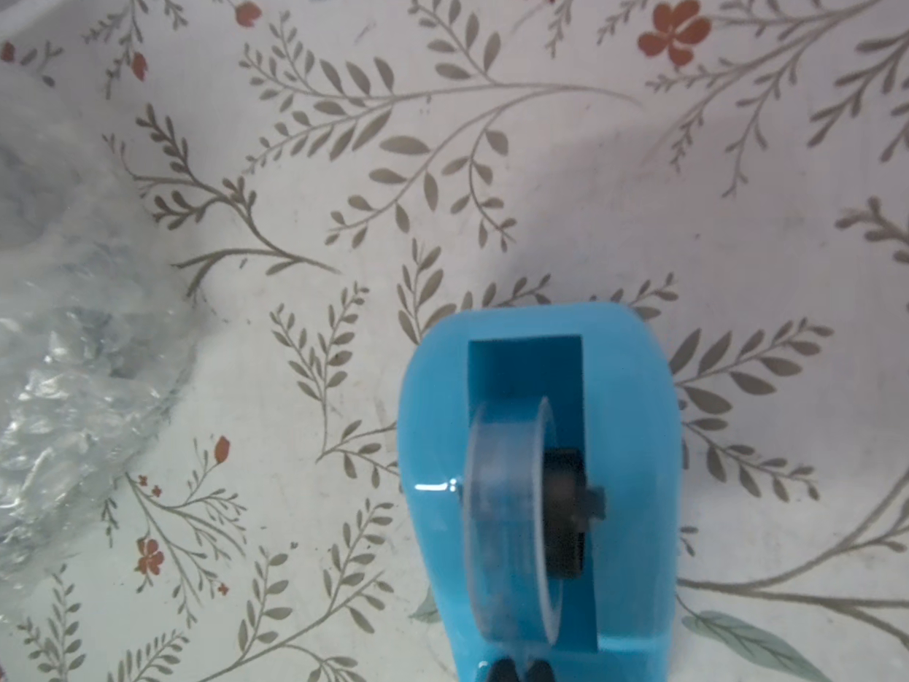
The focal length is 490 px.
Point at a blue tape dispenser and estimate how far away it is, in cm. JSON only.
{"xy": [538, 405], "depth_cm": 8.9}
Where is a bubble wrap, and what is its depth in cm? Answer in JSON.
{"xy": [13, 325], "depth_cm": 11.1}
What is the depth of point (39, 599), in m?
0.19
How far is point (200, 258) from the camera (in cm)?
15.8
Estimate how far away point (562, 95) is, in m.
0.12
